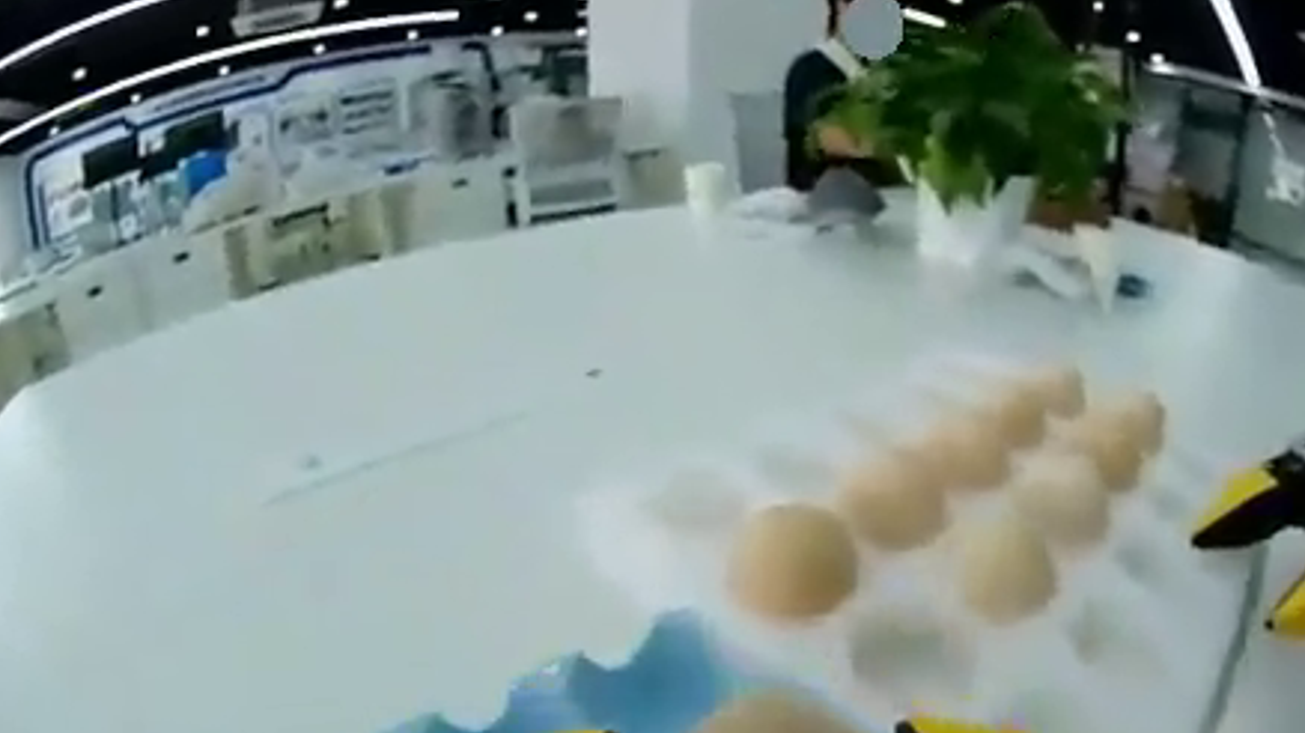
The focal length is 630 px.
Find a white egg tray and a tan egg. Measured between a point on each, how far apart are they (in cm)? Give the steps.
White egg tray: pixel (1115, 674), depth ~ 16.4 cm
Tan egg: pixel (797, 561), depth ~ 18.9 cm
Difference in the image plane ~ 10.8 cm
Depth difference = 18.9 - 16.4 = 2.5 cm
Straight-line distance = sqrt(difference in the image plane**2 + depth difference**2) = sqrt(10.8**2 + 2.5**2) = 11.1 cm
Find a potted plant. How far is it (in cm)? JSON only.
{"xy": [996, 120], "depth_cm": 54.4}
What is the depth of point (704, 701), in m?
0.170
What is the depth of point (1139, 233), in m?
1.155
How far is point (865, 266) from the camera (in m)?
0.691
